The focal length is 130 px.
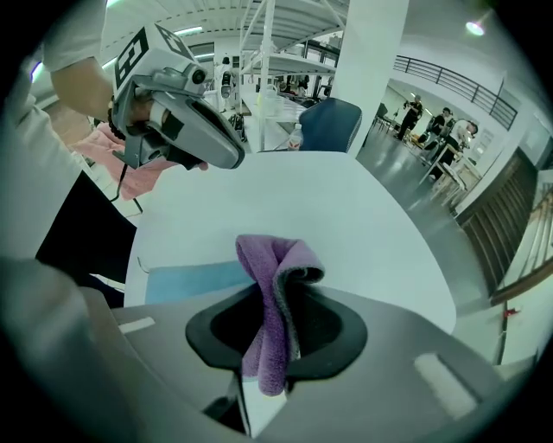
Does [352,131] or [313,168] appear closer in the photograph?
[313,168]

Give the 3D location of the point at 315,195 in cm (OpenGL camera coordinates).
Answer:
(8.2, 4.7, -27.5)

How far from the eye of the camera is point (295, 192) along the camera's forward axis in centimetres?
27.3

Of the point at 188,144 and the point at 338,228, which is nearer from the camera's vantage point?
the point at 188,144

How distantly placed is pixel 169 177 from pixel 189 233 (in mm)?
204

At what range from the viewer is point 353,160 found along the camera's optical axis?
1.311 ft

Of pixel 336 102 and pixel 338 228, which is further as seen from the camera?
pixel 336 102

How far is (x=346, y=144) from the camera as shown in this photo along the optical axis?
55.3cm

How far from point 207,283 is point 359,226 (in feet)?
0.92

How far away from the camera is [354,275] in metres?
0.18

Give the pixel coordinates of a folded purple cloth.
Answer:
(274, 285)

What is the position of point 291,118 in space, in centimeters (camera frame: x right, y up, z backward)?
(10.0, 73.0, -82.6)

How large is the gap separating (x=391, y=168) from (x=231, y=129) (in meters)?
2.12

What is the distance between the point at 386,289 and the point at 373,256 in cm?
6.1

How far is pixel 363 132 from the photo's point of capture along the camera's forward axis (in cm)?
73.5

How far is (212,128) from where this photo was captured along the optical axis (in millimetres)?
96

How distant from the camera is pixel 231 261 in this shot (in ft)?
0.57

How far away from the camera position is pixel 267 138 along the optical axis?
5.703 ft
